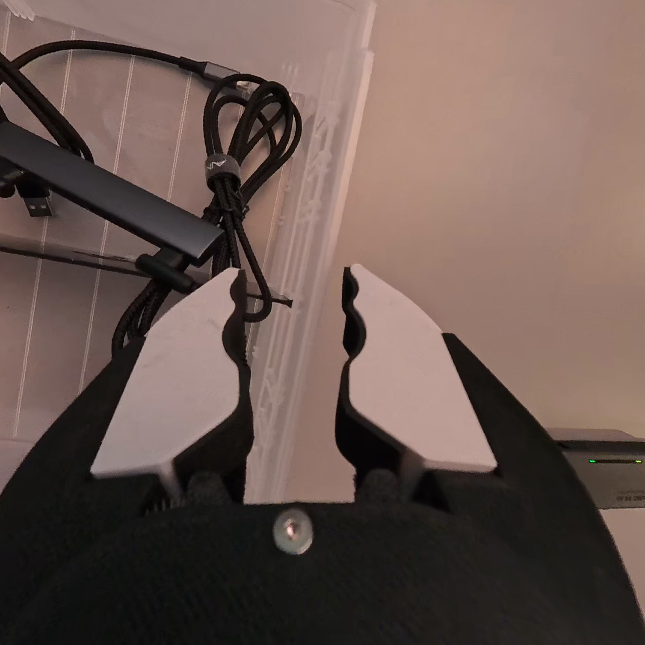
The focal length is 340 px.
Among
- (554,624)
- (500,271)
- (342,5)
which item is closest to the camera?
(554,624)

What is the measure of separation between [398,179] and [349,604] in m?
0.248

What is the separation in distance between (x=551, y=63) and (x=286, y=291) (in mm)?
269

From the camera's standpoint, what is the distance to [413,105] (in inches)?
9.33

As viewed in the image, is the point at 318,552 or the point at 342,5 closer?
the point at 318,552

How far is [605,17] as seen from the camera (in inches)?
10.10

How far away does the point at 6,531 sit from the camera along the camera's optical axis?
54mm

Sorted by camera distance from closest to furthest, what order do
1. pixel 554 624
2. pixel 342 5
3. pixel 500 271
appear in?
pixel 554 624 → pixel 342 5 → pixel 500 271

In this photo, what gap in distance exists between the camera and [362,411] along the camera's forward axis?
0.247 feet

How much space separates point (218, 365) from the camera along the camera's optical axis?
0.083 meters

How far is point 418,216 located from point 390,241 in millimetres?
28

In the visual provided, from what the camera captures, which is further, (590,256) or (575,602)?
(590,256)

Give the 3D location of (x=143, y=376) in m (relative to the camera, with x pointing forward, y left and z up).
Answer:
(0.080, 0.042, -0.012)

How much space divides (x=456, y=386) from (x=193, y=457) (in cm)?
5.8

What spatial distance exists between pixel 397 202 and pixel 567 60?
6.70 inches

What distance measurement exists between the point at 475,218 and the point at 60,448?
28.1 cm

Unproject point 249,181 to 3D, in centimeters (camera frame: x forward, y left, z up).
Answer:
(19.8, 4.5, 8.6)

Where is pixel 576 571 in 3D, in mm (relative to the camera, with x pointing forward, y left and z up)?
(56, -36, -35)

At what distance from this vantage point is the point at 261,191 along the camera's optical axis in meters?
0.224

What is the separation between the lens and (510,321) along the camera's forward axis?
0.291 m

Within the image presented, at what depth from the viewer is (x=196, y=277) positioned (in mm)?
191

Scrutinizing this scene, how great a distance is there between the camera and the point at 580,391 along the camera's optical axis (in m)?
0.340
